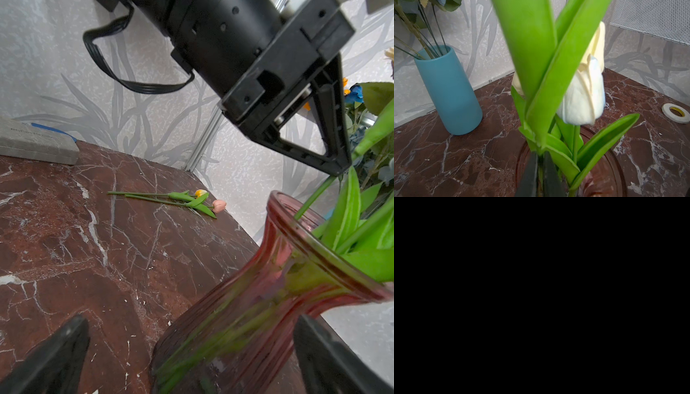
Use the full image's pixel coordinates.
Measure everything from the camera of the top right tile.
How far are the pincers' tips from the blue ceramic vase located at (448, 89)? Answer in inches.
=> Looks like 11.5 inches.
